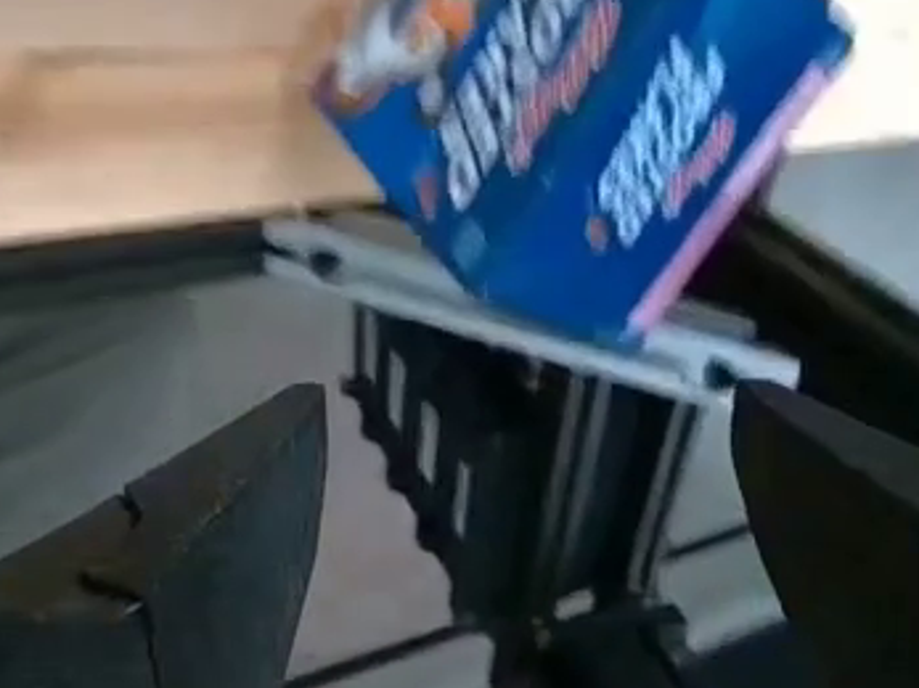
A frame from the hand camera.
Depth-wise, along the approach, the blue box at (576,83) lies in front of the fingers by 48 millimeters.
